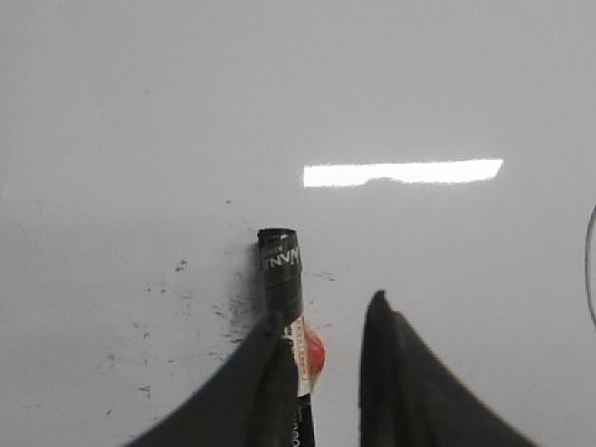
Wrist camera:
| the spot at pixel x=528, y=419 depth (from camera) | 13.4 inches |
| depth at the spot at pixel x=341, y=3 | 12.8 inches |
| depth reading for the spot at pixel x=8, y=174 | 12.5 inches |
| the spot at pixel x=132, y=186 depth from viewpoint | 12.7 inches |
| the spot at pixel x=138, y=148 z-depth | 12.6 inches |
